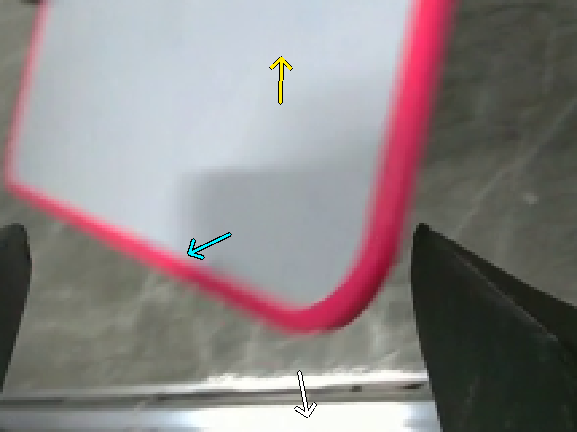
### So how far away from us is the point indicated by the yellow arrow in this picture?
about 17.0 centimeters

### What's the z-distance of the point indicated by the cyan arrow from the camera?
about 19.6 centimeters

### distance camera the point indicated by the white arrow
about 33.5 centimeters

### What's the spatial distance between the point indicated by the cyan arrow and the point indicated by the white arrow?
about 16.8 centimeters

